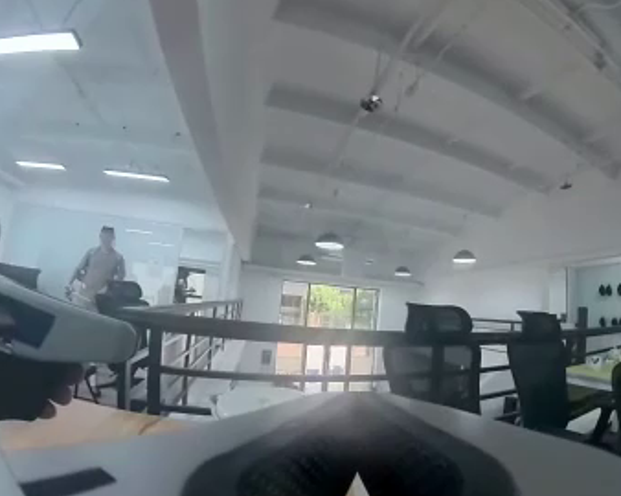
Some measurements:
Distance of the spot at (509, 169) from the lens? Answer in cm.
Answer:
390.8 cm
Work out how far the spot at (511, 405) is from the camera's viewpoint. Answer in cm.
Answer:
280.8 cm
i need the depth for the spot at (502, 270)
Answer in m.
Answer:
4.867 m
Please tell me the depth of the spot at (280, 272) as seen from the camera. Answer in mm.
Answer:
5771 mm
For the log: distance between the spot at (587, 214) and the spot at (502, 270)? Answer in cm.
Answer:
206.2 cm
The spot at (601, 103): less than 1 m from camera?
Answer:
no
